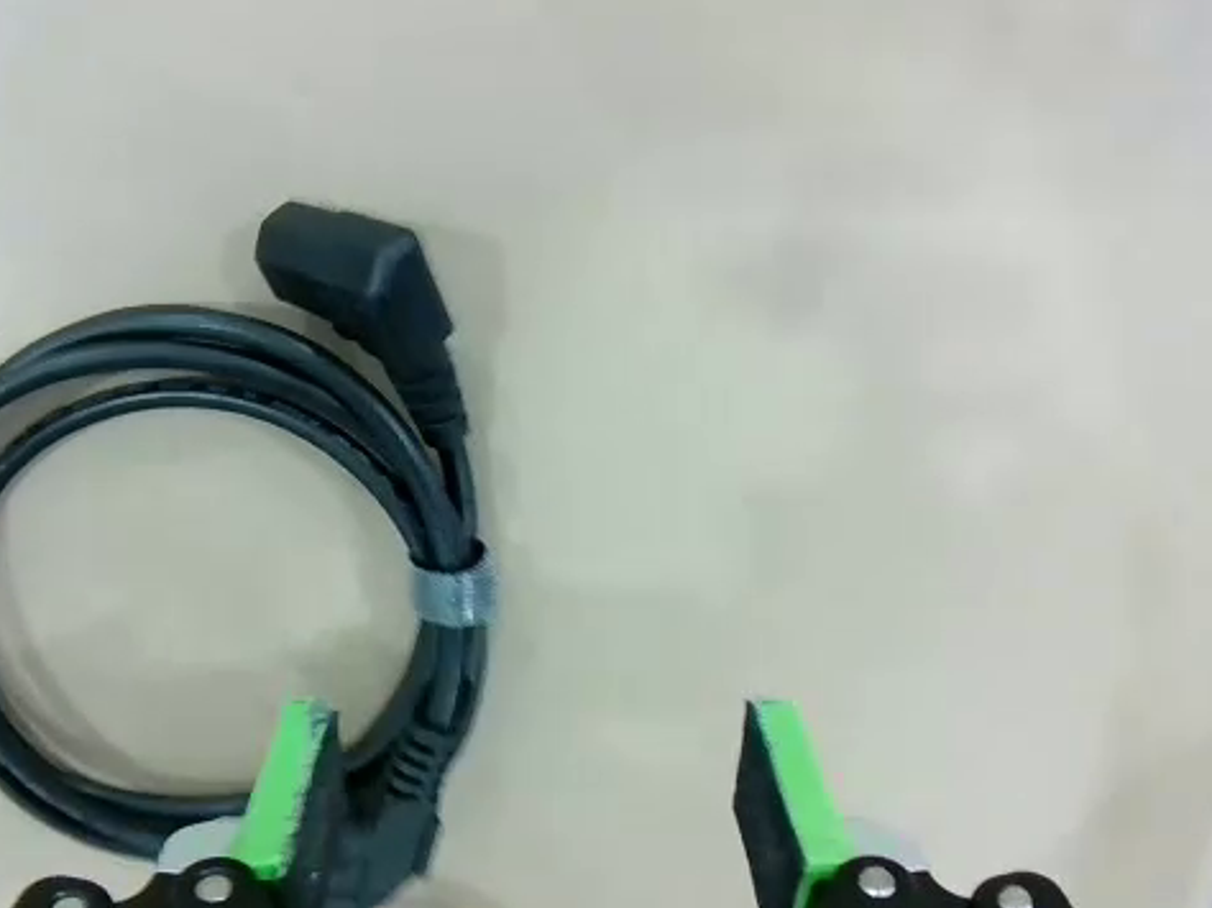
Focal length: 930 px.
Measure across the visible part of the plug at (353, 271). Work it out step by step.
Actual size ≈ 4.9 cm
Edge pixels: (283, 204), (452, 365)
Size in the image = √((452 − 283)² + (365 − 204)²) = 233 px
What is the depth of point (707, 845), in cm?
25.2
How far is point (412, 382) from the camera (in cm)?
18.7
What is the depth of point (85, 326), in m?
0.19
